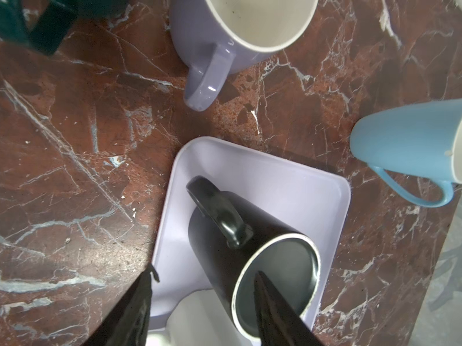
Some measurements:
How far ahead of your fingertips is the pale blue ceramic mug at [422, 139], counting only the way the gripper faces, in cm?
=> 13.5 centimeters
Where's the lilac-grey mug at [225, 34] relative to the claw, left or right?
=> Right
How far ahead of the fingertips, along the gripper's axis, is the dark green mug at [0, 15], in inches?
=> 1.0 inches
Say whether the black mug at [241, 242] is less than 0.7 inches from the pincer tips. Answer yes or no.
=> No
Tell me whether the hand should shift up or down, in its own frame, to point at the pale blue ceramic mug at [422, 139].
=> Up
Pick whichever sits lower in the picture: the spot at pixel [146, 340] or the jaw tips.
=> The spot at pixel [146, 340]
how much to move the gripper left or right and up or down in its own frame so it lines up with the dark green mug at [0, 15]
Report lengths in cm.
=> Left 7.3 centimeters, up 10.4 centimeters
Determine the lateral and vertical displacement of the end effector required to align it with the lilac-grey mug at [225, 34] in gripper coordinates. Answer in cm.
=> Right 1.3 centimeters, up 10.3 centimeters
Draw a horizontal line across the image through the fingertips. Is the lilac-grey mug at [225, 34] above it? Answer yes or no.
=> Yes
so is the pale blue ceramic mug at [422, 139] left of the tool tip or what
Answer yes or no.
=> No
